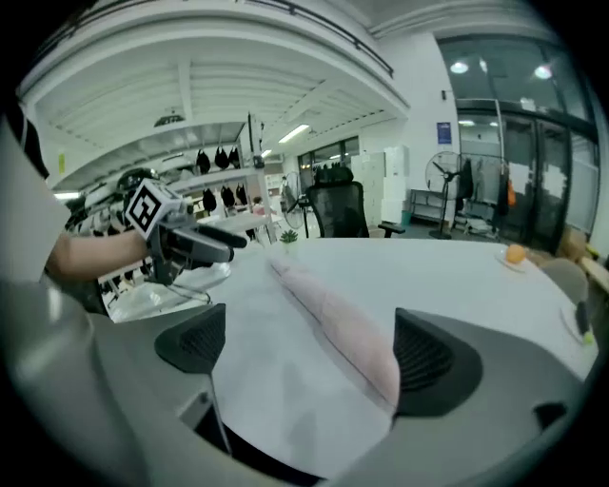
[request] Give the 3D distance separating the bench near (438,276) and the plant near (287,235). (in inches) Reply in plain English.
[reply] They're about 20.1 in apart.
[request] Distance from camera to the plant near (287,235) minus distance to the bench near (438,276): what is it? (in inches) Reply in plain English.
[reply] The gap is 9.7 in.
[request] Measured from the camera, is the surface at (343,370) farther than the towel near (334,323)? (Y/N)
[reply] N
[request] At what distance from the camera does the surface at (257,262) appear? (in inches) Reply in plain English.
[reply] The camera is 20.6 in from the surface at (257,262).
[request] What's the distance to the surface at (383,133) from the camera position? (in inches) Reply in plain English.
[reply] About 102.4 in from the camera.
